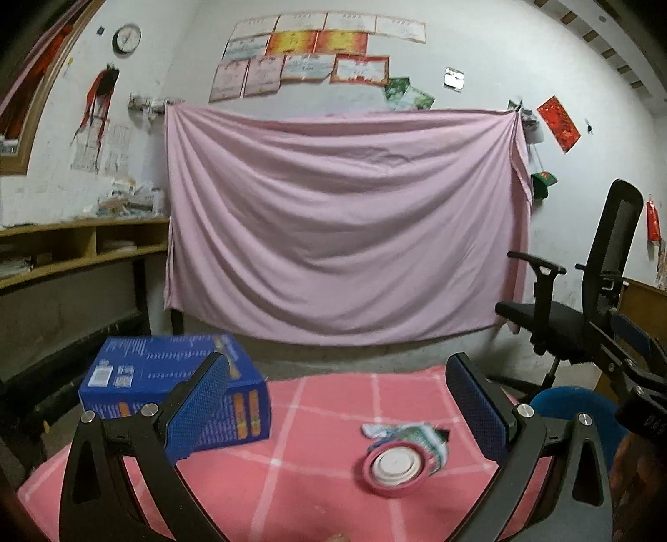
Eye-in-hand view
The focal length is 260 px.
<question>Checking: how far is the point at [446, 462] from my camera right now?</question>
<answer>18.6 centimetres</answer>
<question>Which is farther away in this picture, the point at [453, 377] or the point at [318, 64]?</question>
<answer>the point at [318, 64]</answer>
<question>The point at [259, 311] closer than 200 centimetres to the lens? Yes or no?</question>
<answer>yes</answer>
